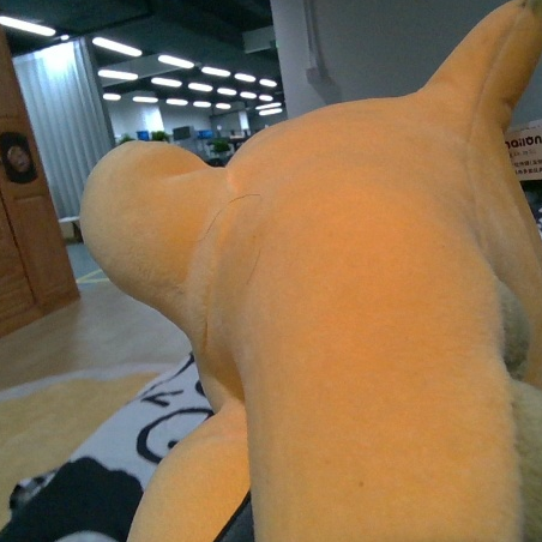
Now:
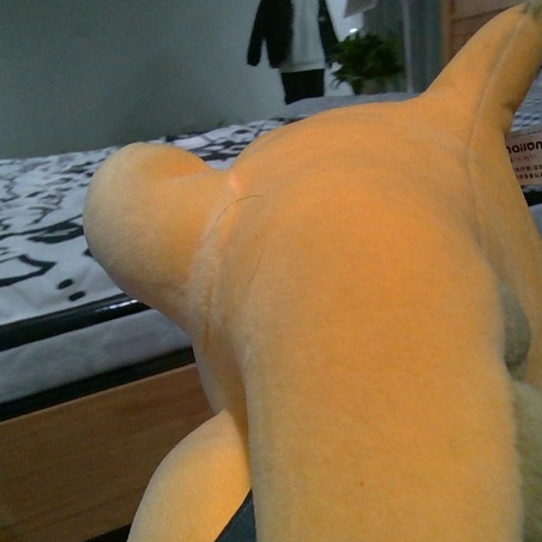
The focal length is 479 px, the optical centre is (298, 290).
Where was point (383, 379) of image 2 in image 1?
moved
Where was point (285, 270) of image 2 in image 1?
moved
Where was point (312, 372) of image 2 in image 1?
moved
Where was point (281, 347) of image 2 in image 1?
moved
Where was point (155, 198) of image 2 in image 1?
moved
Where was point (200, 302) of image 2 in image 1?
moved
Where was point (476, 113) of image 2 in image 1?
moved
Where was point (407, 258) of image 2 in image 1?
moved
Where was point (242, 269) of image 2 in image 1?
moved
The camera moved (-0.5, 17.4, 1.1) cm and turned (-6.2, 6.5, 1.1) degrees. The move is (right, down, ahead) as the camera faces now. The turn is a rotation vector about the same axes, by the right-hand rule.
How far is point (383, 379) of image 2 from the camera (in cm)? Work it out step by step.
Same point in image 1: it moved, so can't triangulate
Estimated depth ≈ 6.1 cm
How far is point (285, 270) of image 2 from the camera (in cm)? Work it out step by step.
Same point in image 1: it moved, so can't triangulate
Estimated depth ≈ 7.3 cm
